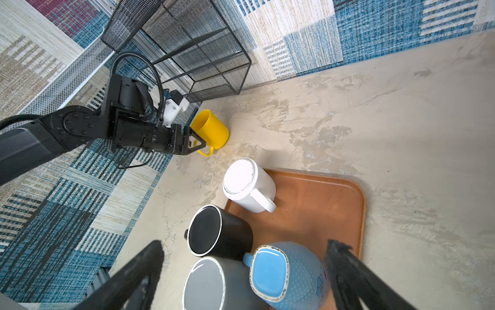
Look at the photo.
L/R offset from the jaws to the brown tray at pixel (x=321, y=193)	0.141 m to the right.
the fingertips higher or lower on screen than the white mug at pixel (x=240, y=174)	Lower.
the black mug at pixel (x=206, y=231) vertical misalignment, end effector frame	0.156 m down.
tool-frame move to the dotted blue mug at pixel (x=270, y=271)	0.032 m to the right, 0.116 m down, 0.059 m forward.
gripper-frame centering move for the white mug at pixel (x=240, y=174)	0.004 m to the left, 0.097 m down.
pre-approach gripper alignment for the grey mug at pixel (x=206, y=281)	0.049 m to the left, 0.161 m down.
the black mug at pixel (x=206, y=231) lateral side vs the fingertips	Left.
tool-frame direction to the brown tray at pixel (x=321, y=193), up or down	Down.
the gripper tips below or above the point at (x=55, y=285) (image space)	Above.
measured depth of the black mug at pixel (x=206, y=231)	0.295 m.
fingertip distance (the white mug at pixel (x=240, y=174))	0.239 m.
